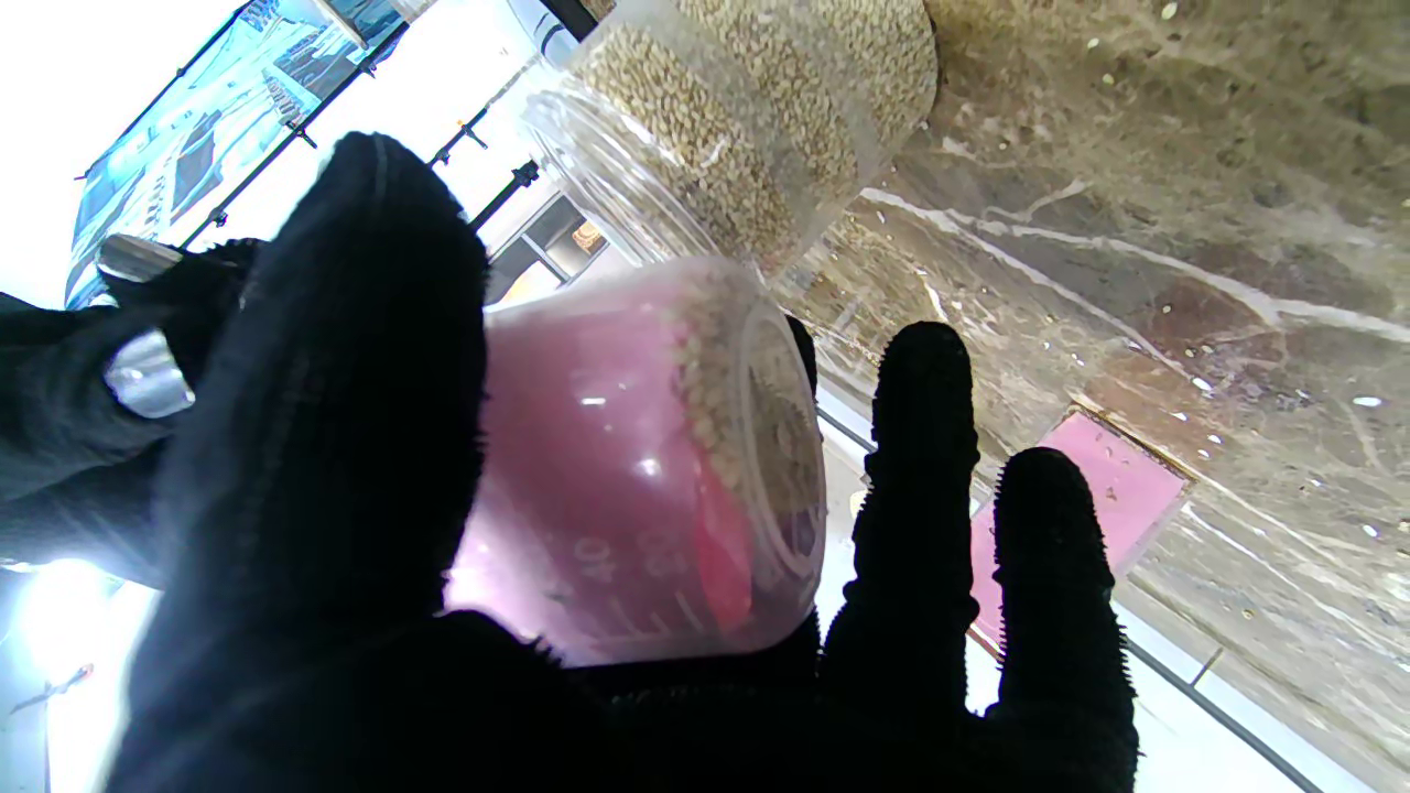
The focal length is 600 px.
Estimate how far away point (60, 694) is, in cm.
96.4
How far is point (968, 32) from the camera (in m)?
0.147
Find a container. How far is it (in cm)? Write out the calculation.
Pixel: (639, 557)
Edges: (616, 276), (643, 658)
Span in pixels = √((643 − 616)² + (658 − 276)²) = 383 px
Real span ≈ 5.9 cm
Depth = focal length × real span / span in pixels = 600 × 5.9 / 383 = 9.2 cm
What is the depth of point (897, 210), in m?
0.240
